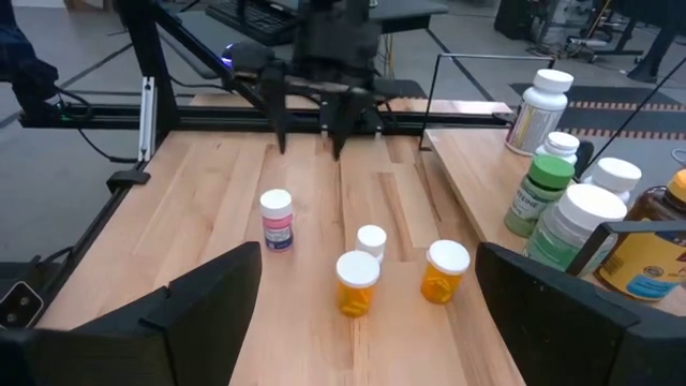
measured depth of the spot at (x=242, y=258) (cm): 9.1
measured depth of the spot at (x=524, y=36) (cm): 431.7
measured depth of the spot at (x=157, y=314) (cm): 6.2
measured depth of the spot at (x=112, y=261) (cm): 43.5
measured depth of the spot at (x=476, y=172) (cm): 55.1
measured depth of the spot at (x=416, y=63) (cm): 352.8
